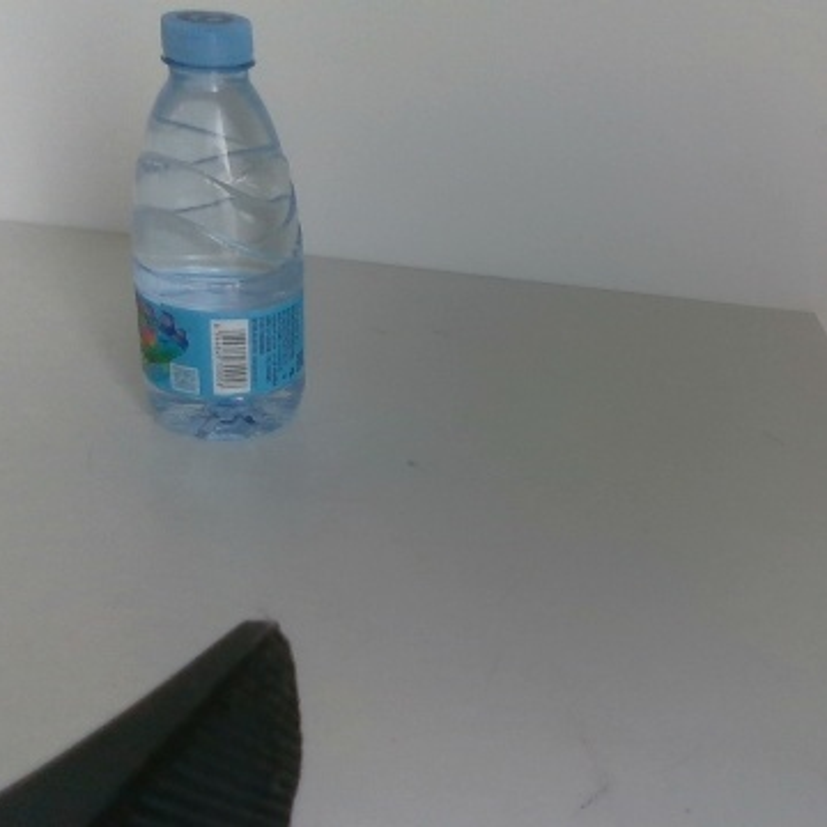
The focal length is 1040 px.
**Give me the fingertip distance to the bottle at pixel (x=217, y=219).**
Looks like 331 mm.

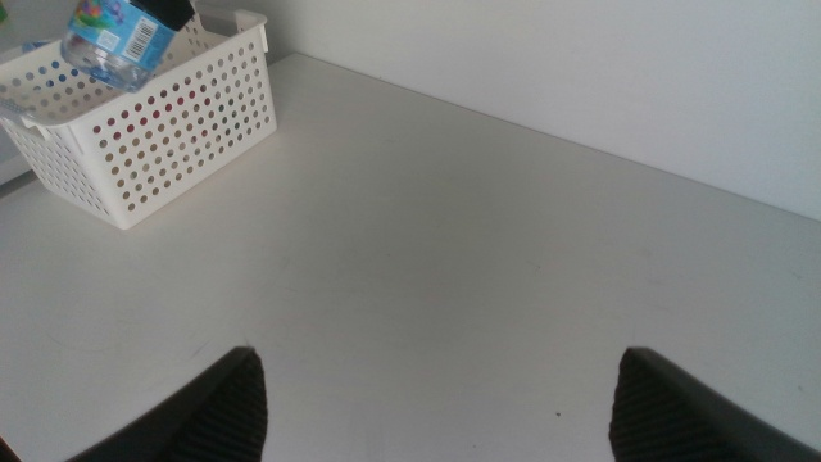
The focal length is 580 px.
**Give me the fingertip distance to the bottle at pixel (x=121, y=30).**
Looks like 401 mm.

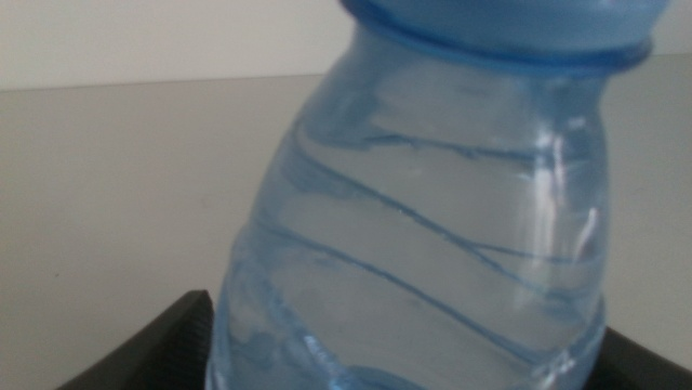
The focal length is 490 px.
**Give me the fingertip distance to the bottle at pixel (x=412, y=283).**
Looks like 110 mm.

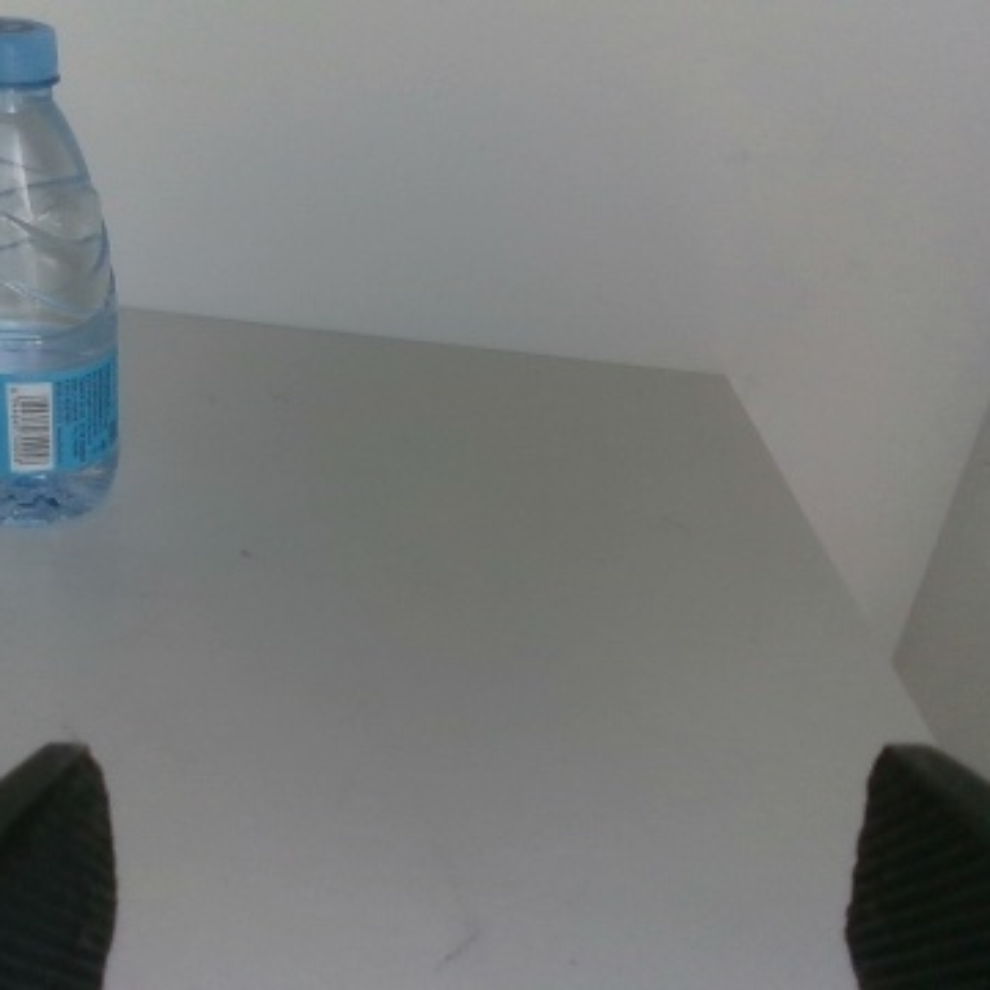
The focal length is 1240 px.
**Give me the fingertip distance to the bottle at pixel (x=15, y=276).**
Looks like 334 mm.

